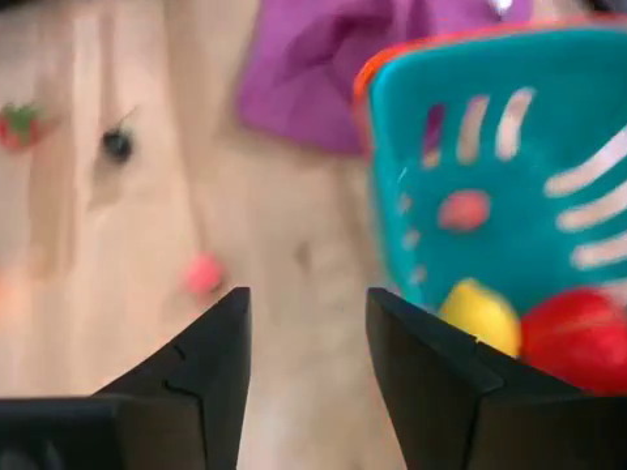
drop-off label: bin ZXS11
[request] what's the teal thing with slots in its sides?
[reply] it's a plastic basket.
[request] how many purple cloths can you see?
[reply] just one
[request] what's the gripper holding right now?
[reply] nothing, it's empty
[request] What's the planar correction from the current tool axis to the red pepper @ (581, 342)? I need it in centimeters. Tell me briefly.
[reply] About 14.1 cm right and 7.0 cm down.
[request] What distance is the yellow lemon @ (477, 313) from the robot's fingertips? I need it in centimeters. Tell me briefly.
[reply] 16.2 cm.
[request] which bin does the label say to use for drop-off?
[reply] bin ZXS11
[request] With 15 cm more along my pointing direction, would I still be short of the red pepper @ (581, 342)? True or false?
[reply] false
